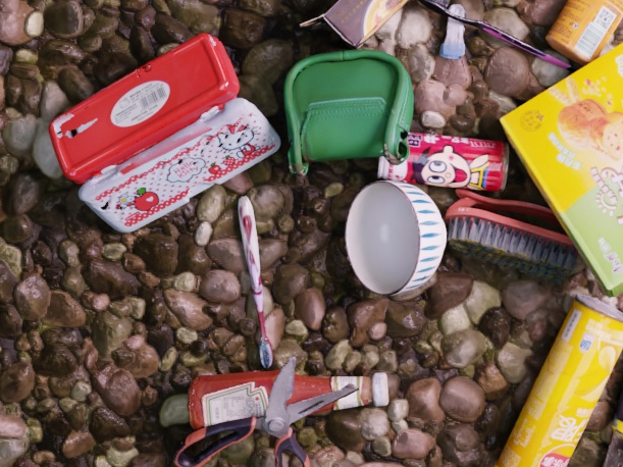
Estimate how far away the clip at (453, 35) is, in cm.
98.2
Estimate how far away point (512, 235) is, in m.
0.956
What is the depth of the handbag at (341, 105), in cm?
93.1
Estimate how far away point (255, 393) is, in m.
0.954
